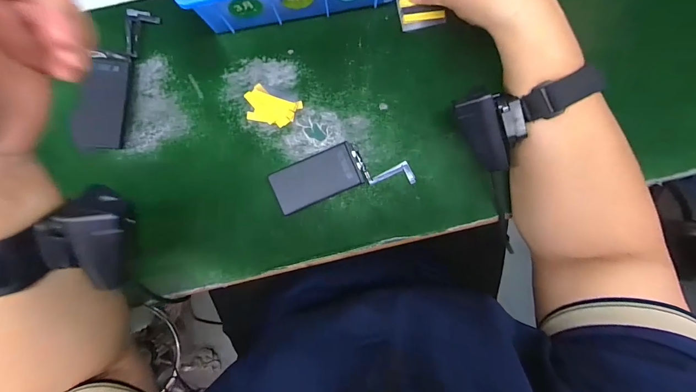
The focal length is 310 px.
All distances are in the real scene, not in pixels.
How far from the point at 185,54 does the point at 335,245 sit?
243 millimetres

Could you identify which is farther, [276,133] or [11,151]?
[276,133]

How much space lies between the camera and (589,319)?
0.228 m

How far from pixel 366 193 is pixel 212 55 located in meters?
0.207

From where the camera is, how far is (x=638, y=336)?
20.9 cm

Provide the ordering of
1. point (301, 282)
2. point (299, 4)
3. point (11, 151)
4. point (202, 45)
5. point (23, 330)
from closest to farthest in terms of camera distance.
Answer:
point (11, 151) → point (23, 330) → point (299, 4) → point (202, 45) → point (301, 282)

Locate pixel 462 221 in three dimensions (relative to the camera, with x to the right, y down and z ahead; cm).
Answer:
(11.4, 2.5, 31.1)

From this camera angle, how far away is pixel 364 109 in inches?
12.25

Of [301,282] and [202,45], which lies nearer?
[202,45]

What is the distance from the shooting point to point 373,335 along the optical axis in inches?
9.67

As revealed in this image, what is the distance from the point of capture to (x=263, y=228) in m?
0.313

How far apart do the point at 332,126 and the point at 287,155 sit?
5.3 centimetres

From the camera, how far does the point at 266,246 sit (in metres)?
0.312

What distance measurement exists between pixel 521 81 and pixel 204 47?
0.962 ft

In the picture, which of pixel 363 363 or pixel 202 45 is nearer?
pixel 363 363

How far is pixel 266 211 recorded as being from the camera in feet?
1.029

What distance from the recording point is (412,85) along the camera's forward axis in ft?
1.031

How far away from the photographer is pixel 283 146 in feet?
1.021

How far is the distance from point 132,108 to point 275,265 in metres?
0.210

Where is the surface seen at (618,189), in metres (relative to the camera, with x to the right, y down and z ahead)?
(0.204, -0.005, 0.235)

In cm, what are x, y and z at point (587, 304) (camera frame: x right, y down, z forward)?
(18.1, 8.2, 23.6)

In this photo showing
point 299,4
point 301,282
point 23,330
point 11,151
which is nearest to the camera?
point 11,151

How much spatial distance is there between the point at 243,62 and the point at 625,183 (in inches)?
13.71
